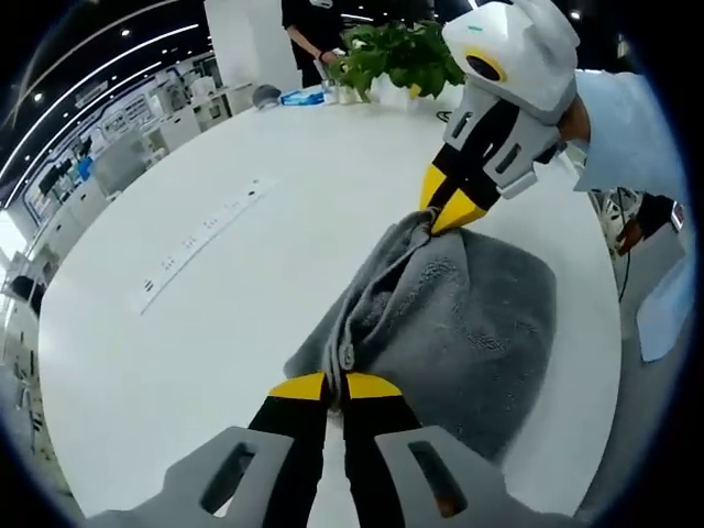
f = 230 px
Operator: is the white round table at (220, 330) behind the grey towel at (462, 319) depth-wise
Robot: yes
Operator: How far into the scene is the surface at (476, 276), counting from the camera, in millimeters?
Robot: 166
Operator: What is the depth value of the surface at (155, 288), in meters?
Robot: 0.225
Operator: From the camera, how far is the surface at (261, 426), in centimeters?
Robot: 6.4
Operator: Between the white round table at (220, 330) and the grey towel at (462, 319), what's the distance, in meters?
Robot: 0.205
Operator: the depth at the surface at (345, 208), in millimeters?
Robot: 275
